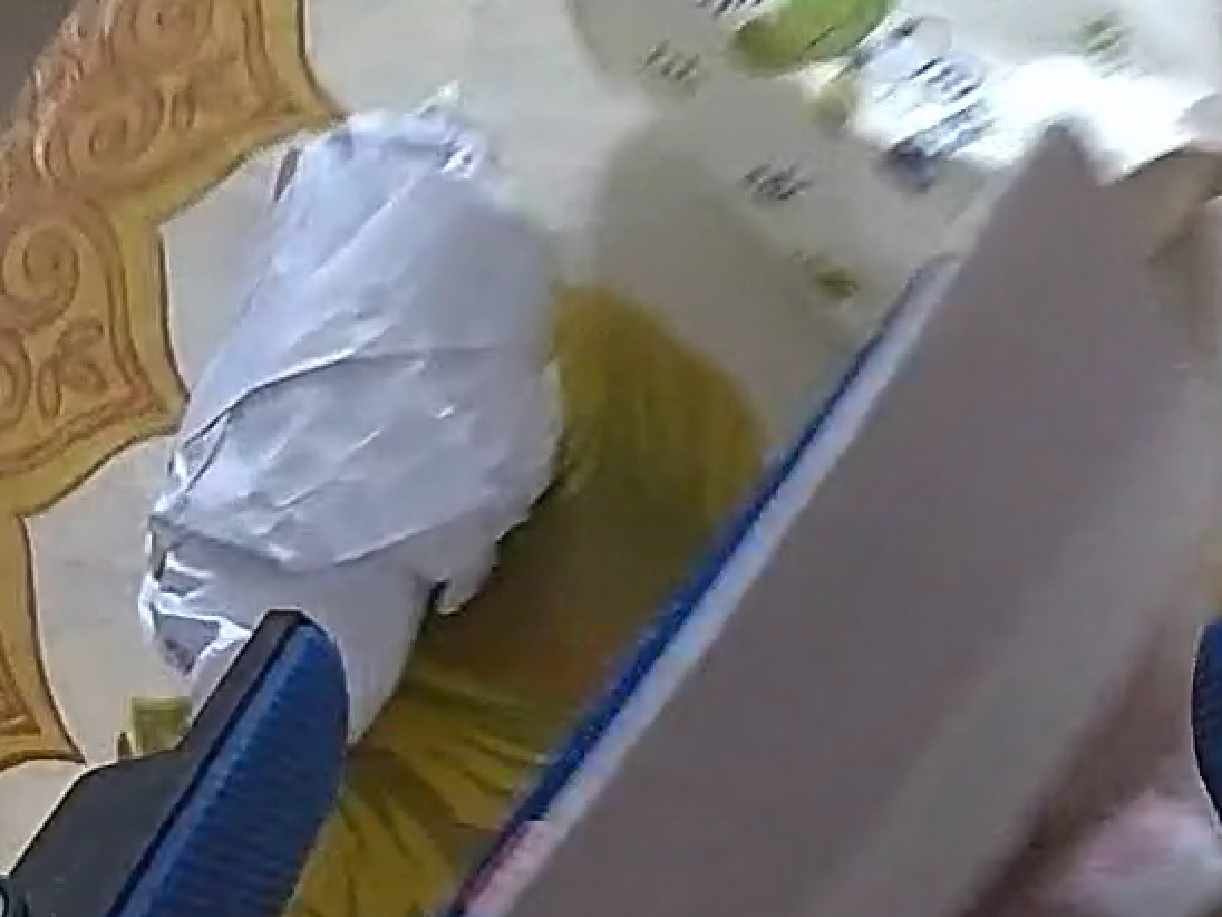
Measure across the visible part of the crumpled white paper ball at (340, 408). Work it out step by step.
True size ≈ 4.8 cm
Edge pixels: (211, 353), (541, 494)
Apparent size = sqrt((541 - 211)^2 + (494 - 353)^2) = 359 px
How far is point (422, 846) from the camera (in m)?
0.18
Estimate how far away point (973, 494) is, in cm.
12.7
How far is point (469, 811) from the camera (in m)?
0.18
